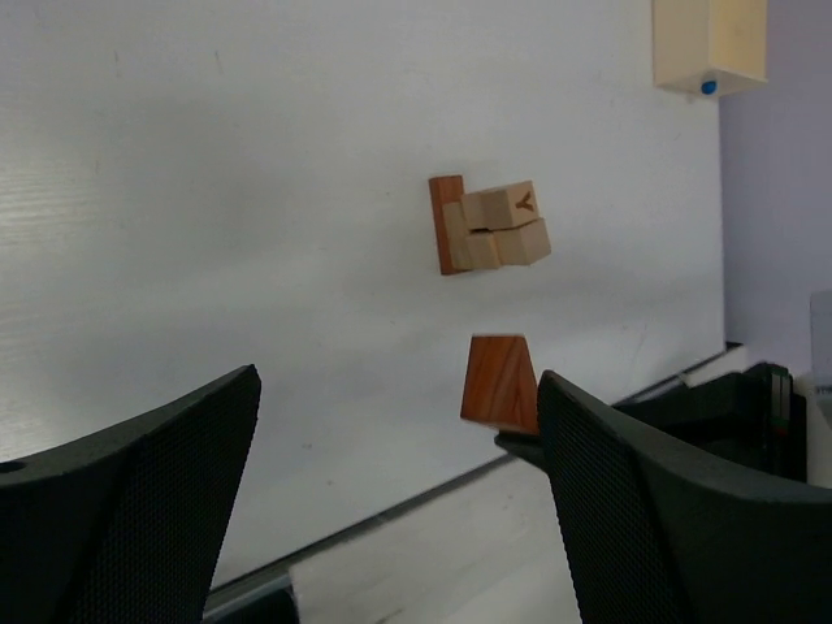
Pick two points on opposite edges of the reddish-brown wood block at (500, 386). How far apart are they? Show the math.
Physical size ≈ 4.4 cm
Edges: (500, 336), (500, 429)
Apparent size = 429 - 336 = 93 px
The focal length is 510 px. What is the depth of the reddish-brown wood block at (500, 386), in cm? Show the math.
Distance = focal length × physical size / apparent size = 510 × 4.4 / 93 = 24.1 cm
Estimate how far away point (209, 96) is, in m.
0.35
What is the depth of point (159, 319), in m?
0.35
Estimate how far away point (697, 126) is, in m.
0.72
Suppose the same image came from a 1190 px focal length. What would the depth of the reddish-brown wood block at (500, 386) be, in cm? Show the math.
Distance = focal length × physical size / apparent size = 1190 × 4.4 / 93 = 56.3 cm
